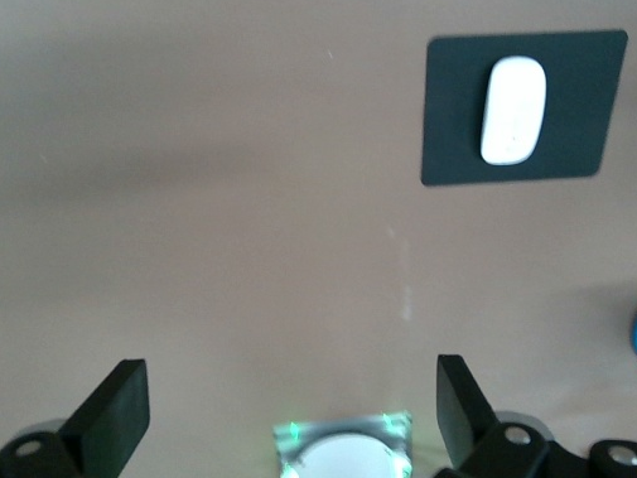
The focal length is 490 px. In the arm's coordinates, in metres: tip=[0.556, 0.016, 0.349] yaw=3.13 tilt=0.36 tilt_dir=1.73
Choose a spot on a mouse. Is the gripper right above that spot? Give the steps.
Mouse: pixel (516, 87)
Going straight down, the gripper lands at: (290, 89)
Gap right in the image: about 0.227 m
Gap up in the image: about -0.004 m
Image right, in the arm's axes = (cos(yaw), sin(yaw)) = (cos(3.13), sin(3.13)) = (-1.000, 0.012)
Image up, in the arm's axes = (-sin(yaw), cos(yaw)) = (-0.012, -1.000)
Move = gap right * image right + gap up * image up = 0.227 * (-1.000, 0.012) + (-0.004) * (-0.012, -1.000) = (-0.227, 0.007) m
New position = tip + move = (0.556, 0.016) + (-0.227, 0.007) = (0.329, 0.023) m
Distance to move = sqrt((-0.227)^2 + 0.007^2) = 0.227 m
Lined up (within 0.02 m)? 0.227 >= 0.02, so no
